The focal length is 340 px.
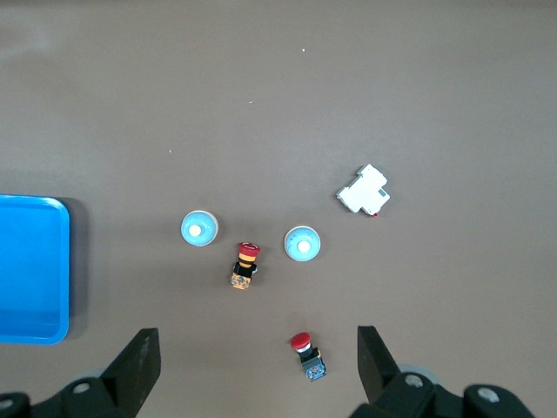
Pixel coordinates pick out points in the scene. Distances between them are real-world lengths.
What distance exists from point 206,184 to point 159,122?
13.7cm

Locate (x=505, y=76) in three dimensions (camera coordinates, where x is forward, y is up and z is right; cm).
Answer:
(58.1, 23.4, 39.2)

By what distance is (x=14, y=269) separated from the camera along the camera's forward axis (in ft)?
2.01

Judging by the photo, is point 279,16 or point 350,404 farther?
point 350,404

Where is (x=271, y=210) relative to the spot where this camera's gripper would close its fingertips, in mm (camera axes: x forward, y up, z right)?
(441, 60, -6)

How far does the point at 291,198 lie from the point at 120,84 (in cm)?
36.1

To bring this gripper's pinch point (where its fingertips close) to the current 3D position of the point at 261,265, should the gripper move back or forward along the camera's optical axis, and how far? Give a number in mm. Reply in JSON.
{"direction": "forward", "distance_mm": 449}

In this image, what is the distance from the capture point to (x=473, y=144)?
23.28 inches

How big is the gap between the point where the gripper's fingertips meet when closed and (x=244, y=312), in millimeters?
475

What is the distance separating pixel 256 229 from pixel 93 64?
0.41 m

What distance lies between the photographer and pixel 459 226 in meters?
0.60

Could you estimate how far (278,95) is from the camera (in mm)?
589

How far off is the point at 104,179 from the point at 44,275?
210mm

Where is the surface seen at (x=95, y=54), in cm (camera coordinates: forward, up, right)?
(58.6, 27.4, -32.5)

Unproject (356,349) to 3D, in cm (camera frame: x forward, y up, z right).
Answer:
(62.1, -25.8, 14.1)

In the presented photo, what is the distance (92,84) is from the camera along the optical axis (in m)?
0.59

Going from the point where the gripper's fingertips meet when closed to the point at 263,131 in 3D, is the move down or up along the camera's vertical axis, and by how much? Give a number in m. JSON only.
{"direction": "up", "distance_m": 0.199}

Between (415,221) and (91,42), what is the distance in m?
0.65

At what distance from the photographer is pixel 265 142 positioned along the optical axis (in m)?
0.59

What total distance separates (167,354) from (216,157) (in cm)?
37.8

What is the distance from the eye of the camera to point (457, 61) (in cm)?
58.1

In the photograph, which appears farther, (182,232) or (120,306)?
(120,306)

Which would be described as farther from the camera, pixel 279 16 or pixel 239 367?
pixel 239 367

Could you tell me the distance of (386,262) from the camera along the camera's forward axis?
60.9cm

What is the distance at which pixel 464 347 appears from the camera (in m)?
0.62
